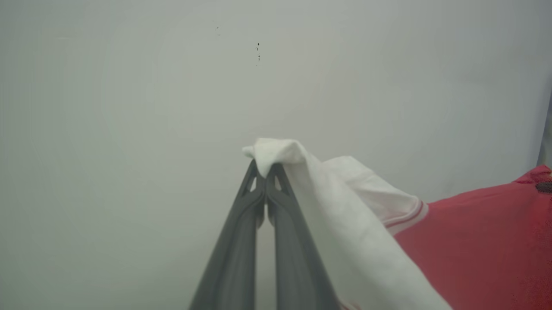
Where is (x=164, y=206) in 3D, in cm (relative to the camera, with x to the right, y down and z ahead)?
(-24.4, 13.4, 46.9)

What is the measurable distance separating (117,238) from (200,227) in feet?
0.596

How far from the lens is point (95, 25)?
0.363 meters

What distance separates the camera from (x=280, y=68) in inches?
16.93

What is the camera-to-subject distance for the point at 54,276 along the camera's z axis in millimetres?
450

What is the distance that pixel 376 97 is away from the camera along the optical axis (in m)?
0.475

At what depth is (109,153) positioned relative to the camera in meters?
0.432

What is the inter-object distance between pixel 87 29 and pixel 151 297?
0.596 m

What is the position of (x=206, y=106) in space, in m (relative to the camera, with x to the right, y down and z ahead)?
(-0.135, -0.080, 0.422)

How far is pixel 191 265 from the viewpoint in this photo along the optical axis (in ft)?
1.646

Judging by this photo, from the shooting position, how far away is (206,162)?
0.471 m

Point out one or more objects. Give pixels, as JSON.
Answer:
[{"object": "garment", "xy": [474, 241]}]

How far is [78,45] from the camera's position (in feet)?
1.216

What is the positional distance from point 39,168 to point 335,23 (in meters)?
0.679

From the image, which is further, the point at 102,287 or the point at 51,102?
the point at 102,287

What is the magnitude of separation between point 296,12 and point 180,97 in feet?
0.944

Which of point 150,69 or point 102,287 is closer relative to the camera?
point 150,69
